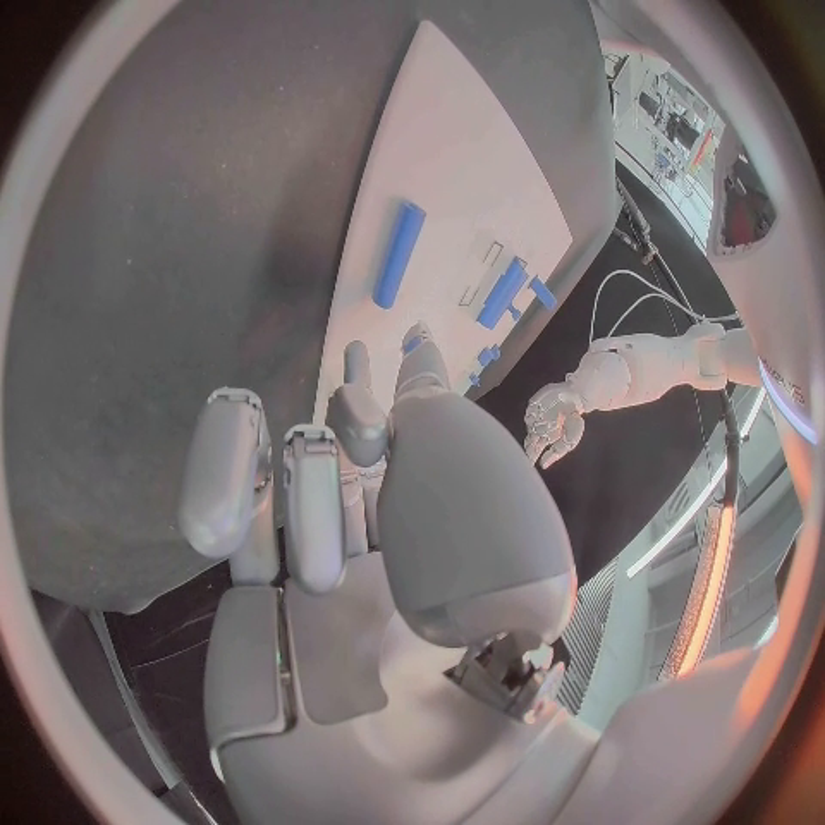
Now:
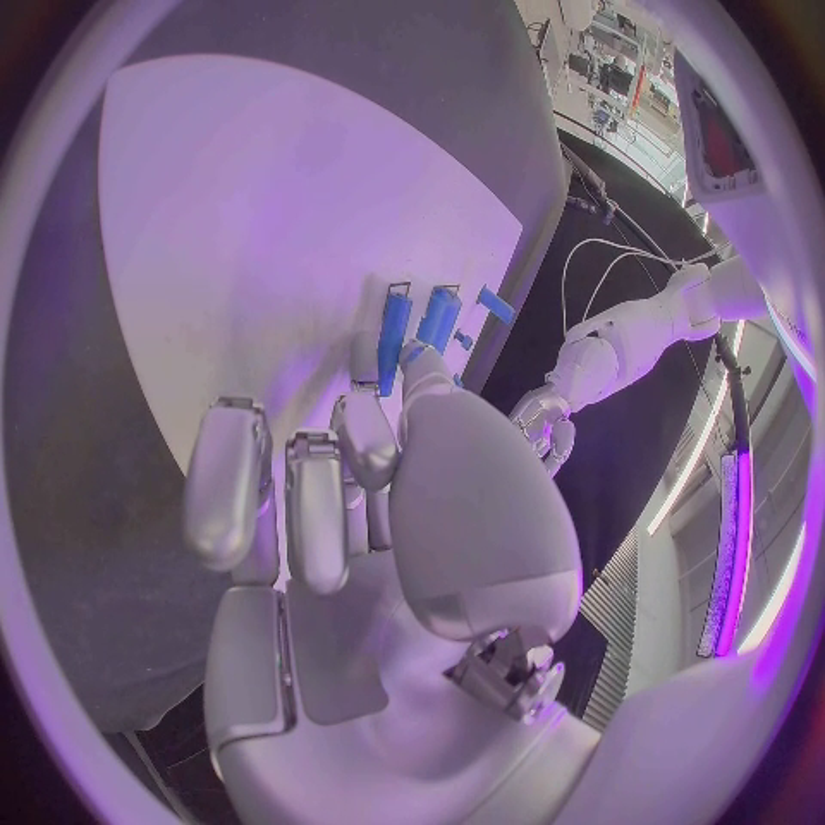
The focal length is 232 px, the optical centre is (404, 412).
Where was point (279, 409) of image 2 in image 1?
[408, 292]
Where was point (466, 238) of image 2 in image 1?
[536, 231]
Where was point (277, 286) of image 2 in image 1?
[445, 209]
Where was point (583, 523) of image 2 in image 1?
[571, 532]
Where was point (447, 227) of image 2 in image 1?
[528, 219]
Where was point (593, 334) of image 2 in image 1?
[614, 350]
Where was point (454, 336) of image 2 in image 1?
[508, 306]
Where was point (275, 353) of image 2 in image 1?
[426, 250]
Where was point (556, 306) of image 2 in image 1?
[585, 320]
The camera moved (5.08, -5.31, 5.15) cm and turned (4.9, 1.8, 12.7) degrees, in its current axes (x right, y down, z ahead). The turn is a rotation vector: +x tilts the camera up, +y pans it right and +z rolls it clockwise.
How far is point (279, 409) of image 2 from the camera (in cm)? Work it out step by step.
In image 1: (408, 292)
Lens distortion: too large to triangulate
Depth by eye ≈ 11.3 cm
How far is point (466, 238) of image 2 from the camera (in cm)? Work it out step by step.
In image 1: (536, 231)
Lens distortion: too large to triangulate
Depth by eye ≈ 17.2 cm
